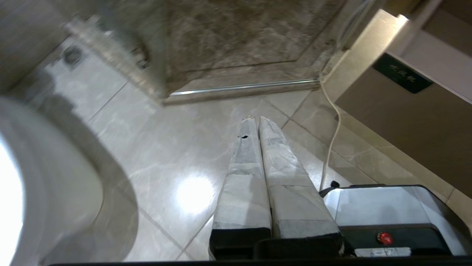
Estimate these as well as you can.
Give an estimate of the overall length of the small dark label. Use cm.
10.0 centimetres.

